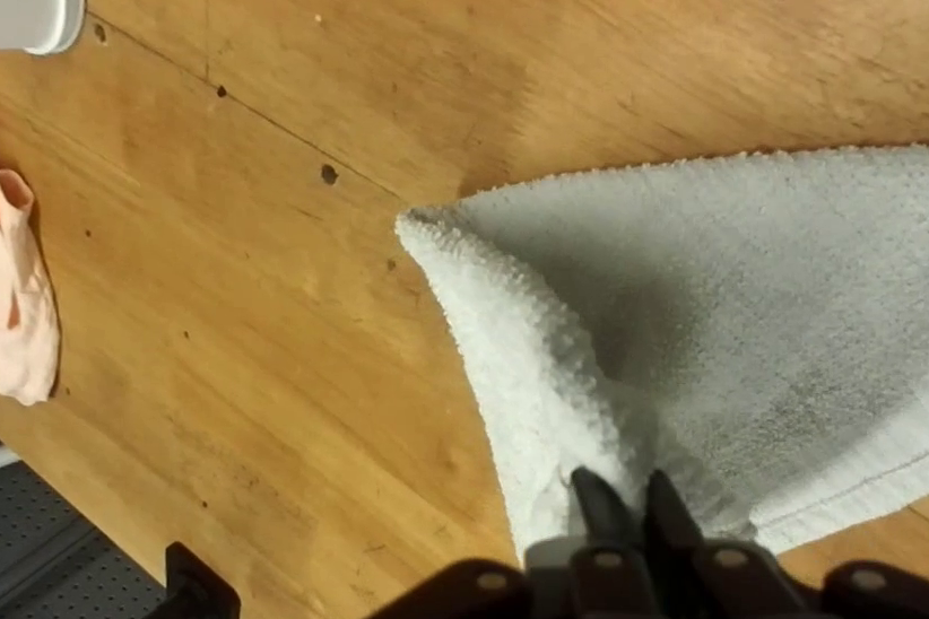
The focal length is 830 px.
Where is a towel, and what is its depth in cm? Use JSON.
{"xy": [876, 282], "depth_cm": 24.8}
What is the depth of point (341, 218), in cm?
38.0
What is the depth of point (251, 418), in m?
0.500
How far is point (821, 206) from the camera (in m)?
0.247
